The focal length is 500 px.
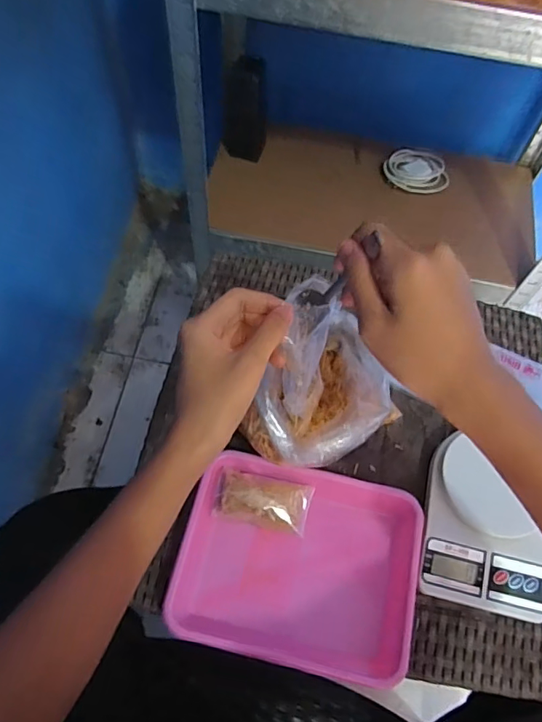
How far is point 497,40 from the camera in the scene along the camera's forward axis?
0.556 meters

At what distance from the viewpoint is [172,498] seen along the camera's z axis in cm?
33.6

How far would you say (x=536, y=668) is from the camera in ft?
1.486

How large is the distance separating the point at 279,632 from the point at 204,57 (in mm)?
652

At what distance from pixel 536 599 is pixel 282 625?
247 millimetres

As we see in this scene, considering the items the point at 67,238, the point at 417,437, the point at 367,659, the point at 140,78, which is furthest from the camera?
the point at 140,78

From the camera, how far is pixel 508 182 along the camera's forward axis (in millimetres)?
947

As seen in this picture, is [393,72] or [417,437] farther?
[393,72]

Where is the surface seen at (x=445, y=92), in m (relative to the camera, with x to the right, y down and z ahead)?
(0.313, -0.478, 0.935)

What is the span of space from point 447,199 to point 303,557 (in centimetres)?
71.5

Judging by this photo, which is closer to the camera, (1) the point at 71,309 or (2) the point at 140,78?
(1) the point at 71,309

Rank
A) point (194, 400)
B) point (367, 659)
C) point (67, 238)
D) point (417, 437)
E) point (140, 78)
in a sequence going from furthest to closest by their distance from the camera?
point (140, 78), point (67, 238), point (417, 437), point (367, 659), point (194, 400)

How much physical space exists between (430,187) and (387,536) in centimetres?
68.1

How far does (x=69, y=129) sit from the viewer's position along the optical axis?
805 millimetres

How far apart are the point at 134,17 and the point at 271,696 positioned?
44.02 inches

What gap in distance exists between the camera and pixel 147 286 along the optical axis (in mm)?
1153

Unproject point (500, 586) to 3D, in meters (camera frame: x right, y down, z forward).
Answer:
(0.224, 0.221, 0.473)

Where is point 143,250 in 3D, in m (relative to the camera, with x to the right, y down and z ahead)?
(-0.297, -0.254, 1.187)

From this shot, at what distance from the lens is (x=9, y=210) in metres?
0.700

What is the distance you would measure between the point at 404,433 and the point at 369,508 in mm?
108

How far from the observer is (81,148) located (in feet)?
2.813

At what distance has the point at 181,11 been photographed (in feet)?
1.924
